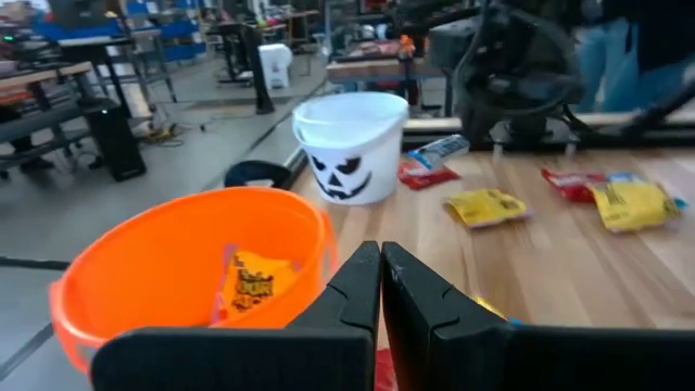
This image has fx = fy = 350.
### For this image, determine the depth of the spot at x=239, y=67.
5.09 m

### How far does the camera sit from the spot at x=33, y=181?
2.94 m

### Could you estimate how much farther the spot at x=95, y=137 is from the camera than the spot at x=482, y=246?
2.31 m

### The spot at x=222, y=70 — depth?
5.45 m

